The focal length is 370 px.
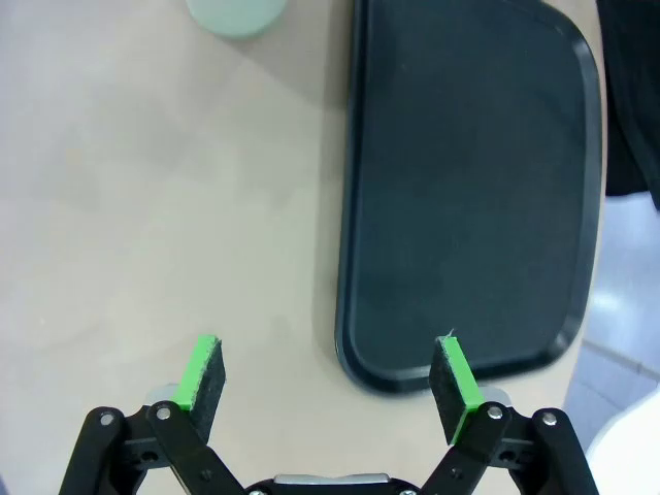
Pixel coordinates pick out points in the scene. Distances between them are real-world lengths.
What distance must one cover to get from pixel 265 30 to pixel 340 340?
216 millimetres

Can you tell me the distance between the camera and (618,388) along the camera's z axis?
70.29 inches

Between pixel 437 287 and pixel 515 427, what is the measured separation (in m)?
0.190

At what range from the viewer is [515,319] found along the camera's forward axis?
303 millimetres

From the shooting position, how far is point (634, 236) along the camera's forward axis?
1616 mm

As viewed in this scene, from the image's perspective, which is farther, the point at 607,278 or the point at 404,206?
the point at 607,278

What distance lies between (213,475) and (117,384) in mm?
209

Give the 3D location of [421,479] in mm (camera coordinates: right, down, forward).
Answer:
(88, 220, 316)

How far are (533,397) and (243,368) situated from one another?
0.300 meters

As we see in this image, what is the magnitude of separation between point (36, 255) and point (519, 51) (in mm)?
412

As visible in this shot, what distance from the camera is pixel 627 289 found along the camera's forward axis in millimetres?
1653

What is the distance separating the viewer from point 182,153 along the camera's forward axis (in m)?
0.217

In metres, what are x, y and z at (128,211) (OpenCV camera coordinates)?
(-0.130, -0.029, 0.214)

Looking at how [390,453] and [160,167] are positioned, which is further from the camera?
[390,453]

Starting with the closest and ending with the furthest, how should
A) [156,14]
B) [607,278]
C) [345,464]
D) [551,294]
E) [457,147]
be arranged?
[156,14] → [457,147] → [345,464] → [551,294] → [607,278]

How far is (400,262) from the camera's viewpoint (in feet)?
0.861

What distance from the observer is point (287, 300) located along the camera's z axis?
25.1cm

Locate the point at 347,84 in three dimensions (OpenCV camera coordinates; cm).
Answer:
(1.0, -11.7, 23.4)

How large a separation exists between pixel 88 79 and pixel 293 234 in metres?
0.179

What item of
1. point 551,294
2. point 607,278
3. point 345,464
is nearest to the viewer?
point 345,464

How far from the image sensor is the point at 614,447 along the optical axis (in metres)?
0.479

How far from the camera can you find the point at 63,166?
195mm

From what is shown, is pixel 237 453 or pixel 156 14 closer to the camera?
pixel 156 14
